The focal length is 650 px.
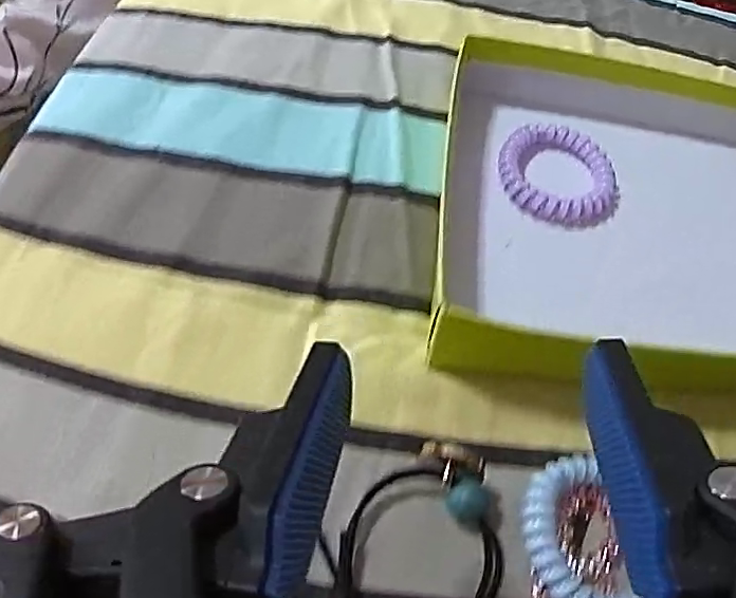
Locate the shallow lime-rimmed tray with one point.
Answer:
(464,141)

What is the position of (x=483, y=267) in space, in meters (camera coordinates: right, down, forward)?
(0.043, -0.011, 0.238)

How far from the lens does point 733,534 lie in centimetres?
6.7

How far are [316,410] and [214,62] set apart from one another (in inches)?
9.70

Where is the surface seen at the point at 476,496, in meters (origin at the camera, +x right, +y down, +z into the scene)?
(0.030, 0.059, 0.184)

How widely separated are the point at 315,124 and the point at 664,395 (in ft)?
0.60

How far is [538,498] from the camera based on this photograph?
17.7 centimetres

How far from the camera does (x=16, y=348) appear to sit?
0.21 m

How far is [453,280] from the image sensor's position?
0.766ft

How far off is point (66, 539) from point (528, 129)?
0.809 ft

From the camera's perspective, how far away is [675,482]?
7.8 cm

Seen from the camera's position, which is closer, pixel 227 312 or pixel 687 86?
pixel 227 312

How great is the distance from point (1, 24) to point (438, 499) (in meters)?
0.46

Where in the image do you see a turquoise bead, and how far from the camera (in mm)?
(468,501), 184 mm

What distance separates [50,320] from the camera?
0.710ft

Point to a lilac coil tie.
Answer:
[559,178]

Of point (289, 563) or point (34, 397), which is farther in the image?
point (34, 397)

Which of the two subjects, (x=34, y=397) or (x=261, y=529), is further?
(x=34, y=397)

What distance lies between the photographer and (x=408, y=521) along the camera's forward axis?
0.621ft

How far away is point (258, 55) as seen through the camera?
0.30 m
